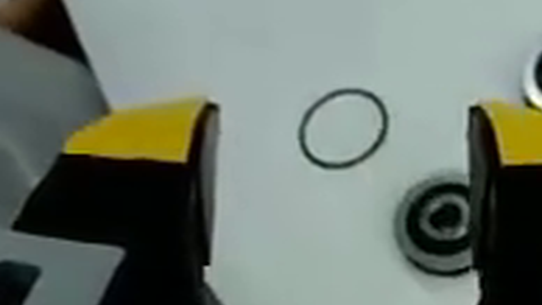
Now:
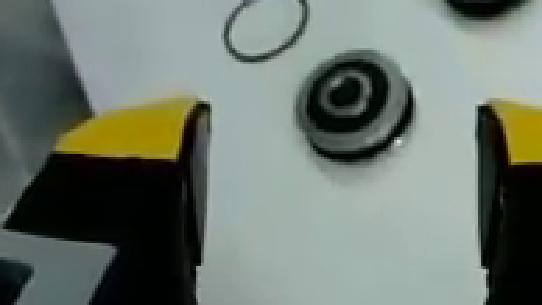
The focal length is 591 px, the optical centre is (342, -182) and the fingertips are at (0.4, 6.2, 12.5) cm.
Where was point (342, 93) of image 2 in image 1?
[441, 216]
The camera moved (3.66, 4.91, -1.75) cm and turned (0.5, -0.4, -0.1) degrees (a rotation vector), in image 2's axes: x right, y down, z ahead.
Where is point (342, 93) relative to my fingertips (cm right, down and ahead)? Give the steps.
Same point in image 1: (441, 216)
Lens distortion: too large to triangulate
Depth ≈ 19.3 cm
Right of the camera ≈ 0.0 cm
Down from the camera ≈ 9.7 cm
From the fingertips = (right, down, depth) - fingertips = (0.0, 9.7, 19.3) - (0.4, 6.2, 12.5) = (-0.4, 3.5, 6.8) cm
Would closing now pinch that exact spot? no
